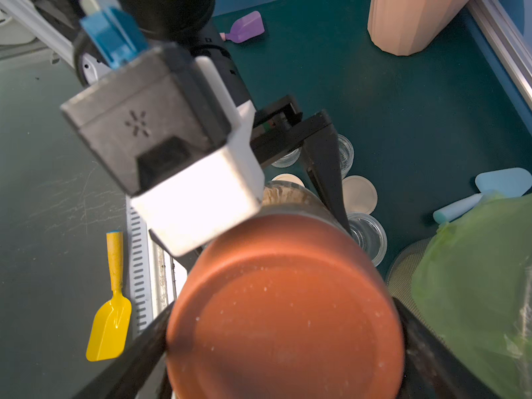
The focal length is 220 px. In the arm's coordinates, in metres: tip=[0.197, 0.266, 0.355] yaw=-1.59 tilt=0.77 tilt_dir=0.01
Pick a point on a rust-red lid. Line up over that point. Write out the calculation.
Rust-red lid: pixel (285, 311)
Where the gripper would land: (277, 314)
Gap right in the picture: about 0.004 m
Gap up in the picture: about 0.006 m
Picture right, in the arm's axes = (cos(yaw), sin(yaw)) = (cos(-1.59), sin(-1.59)) = (-0.019, -1.000)
Picture up, in the arm's axes = (-sin(yaw), cos(yaw)) = (1.000, -0.019)
Move = gap right * picture right + gap up * picture up = 0.004 * (-0.019, -1.000) + 0.006 * (1.000, -0.019) = (0.006, -0.004) m
New position = tip + move = (0.197, 0.266) + (0.006, -0.004) = (0.203, 0.262) m
Distance to move = sqrt(0.006^2 + (-0.004)^2) = 0.007 m
Lined up before moving (within 0.02 m)? 0.007 < 0.02, so yes
